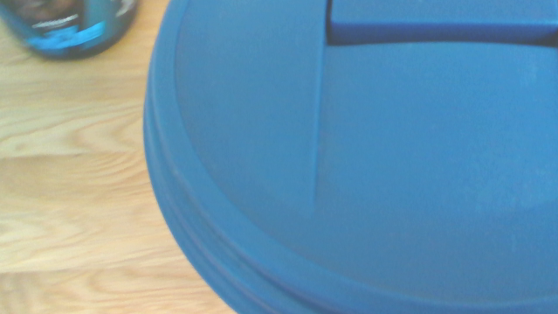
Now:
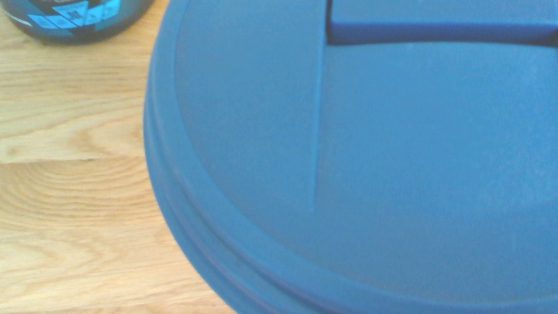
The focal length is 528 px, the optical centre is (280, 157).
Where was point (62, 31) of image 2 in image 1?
[56, 51]
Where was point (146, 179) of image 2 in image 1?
[128, 170]
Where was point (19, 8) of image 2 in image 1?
[21, 32]
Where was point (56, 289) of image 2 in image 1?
[53, 255]
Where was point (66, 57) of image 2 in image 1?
[61, 71]
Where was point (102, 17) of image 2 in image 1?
[88, 38]
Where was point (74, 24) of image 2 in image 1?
[65, 44]
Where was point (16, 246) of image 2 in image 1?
[21, 223]
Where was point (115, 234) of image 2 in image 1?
[99, 213]
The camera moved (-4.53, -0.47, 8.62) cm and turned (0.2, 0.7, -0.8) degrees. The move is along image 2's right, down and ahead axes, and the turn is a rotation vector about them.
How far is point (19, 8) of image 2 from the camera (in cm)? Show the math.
Match in image 1: (21, 32)
Lens distortion: small
Without the rotation = (21, 32) rotated by (-0.2, -0.7, 0.8) degrees = (15, 30)
Shift in y = 30 - 8 = 22 px
Pixels from centre = 30 - 157 = -127 px
Depth = (focal length * move down - pixels from centre * move ahead) / shift = (528 * (-0.47) - (-127) * 8.62) / 22 = (-248.16 - (-1094.74)) / 22 = 846.58 / 22 = 38.5 cm
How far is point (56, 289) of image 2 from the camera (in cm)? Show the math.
Match in image 1: (53, 255)
Lens distortion: small
Without the rotation = (53, 255) rotated by (-0.2, -0.7, 0.8) degrees = (44, 254)
Shift in y = 254 - 289 = -35 px
Pixels from centre = 254 - 157 = 97 px
Depth = (focal length * move down - pixels from centre * move ahead) / shift = (528 * (-0.47) - 97 * 8.62) / (-35) = (-248.16 - 836.14) / (-35) = -1084.3 / (-35) = 31.0 cm
